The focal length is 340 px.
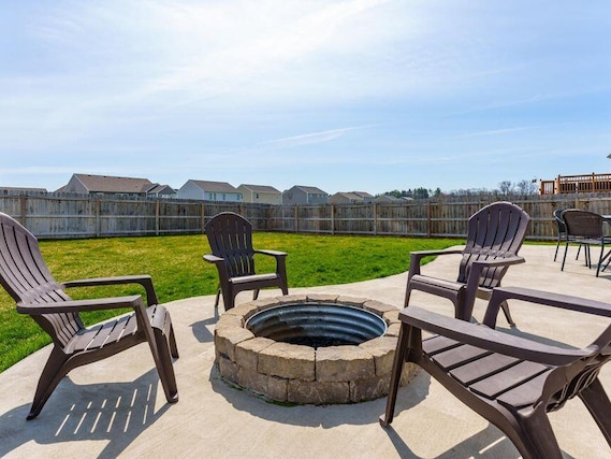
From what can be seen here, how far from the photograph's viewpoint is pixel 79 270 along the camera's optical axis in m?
6.57

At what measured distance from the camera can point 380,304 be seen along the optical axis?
9.39 feet

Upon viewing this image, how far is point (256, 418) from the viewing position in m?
1.86

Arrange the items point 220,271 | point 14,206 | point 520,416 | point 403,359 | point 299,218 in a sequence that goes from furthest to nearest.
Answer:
1. point 299,218
2. point 14,206
3. point 220,271
4. point 403,359
5. point 520,416

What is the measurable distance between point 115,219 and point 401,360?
14766mm

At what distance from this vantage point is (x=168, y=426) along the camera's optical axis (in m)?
1.80

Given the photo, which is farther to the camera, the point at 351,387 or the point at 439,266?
the point at 439,266

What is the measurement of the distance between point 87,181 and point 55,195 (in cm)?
2354

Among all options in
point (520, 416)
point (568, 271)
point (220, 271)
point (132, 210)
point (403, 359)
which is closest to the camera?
point (520, 416)

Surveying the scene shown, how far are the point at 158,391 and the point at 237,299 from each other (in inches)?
92.3

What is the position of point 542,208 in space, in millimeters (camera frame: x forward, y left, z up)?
(12274, -8495, 766)

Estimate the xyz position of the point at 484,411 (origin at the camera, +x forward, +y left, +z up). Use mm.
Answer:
(1295, -677, -685)

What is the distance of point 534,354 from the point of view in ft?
3.62

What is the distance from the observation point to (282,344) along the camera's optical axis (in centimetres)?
216

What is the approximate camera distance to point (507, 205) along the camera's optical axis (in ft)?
11.6

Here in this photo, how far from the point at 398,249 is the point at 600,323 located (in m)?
5.96

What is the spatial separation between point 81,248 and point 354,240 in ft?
29.0

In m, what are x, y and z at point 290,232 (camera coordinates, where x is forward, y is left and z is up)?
(18.00, 0.79, -0.17)

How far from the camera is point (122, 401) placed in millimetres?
2073

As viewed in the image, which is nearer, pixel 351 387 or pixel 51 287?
pixel 351 387

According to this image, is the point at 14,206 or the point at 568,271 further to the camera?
the point at 14,206

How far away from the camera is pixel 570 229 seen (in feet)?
19.5

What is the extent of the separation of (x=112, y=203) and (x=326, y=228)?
30.8ft
